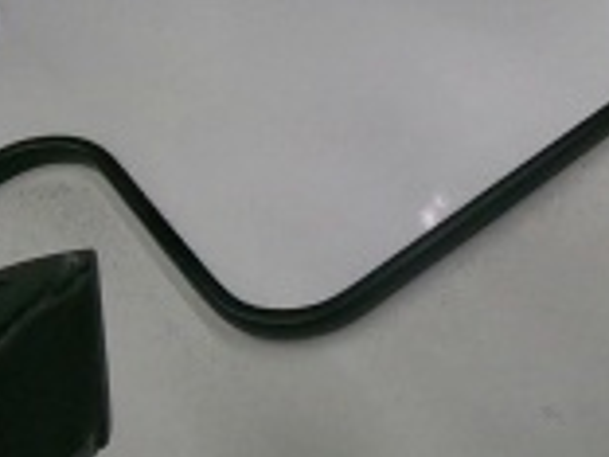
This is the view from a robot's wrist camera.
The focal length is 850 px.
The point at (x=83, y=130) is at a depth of 0.19 meters.
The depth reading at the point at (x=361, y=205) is 0.17 meters.
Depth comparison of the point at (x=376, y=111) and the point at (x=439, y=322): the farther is the point at (x=376, y=111).
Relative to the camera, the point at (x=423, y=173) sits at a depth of 0.17 meters.
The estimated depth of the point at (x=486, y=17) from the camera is 0.19 meters.
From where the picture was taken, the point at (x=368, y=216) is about 0.16 meters away.
